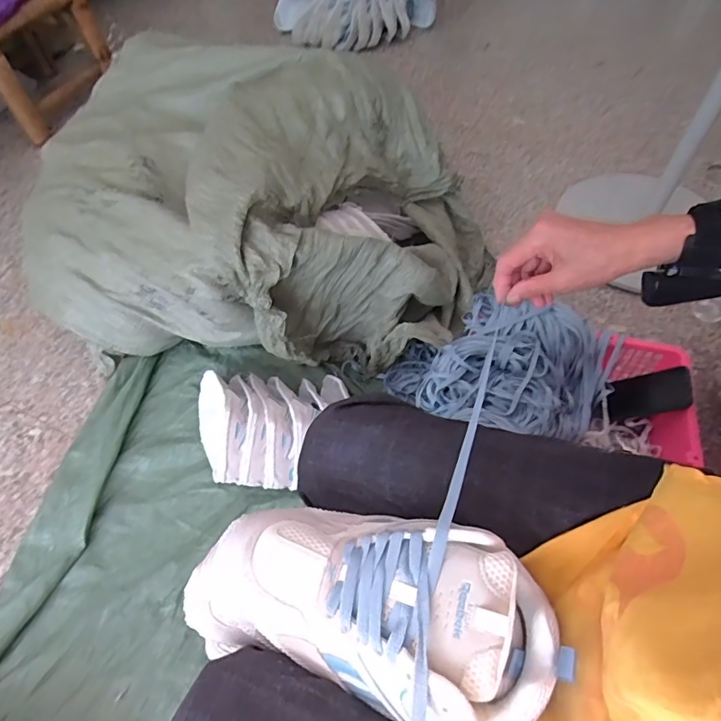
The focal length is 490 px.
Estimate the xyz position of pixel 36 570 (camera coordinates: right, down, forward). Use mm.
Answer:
(-496, 321, 749)

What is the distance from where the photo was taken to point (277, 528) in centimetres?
34.8

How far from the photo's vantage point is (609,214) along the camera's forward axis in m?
1.394

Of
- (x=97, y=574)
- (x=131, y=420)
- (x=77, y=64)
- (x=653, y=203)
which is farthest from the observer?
(x=77, y=64)

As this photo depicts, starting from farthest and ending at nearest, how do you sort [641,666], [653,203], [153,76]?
[653,203], [153,76], [641,666]

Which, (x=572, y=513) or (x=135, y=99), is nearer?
(x=572, y=513)

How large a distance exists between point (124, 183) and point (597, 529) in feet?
2.818

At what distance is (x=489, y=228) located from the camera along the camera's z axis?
122.3 centimetres

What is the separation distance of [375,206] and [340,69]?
25.6 cm

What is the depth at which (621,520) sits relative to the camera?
1.145ft

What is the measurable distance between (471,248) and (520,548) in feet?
2.722

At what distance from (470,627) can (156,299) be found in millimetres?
723

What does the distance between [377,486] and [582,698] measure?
7.23 inches

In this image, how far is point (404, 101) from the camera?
3.156ft

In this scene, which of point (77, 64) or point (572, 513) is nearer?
point (572, 513)

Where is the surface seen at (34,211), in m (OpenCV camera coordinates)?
(-0.595, -0.273, 0.896)

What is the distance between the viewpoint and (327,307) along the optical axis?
0.847 m

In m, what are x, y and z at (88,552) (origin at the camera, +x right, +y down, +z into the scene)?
(-0.430, 0.304, 0.776)

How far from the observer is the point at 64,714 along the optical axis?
661 mm

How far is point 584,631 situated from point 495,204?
1.197 meters

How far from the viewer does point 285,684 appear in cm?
31.7

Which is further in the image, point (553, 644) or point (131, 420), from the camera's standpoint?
point (131, 420)

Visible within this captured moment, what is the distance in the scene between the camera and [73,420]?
915 millimetres
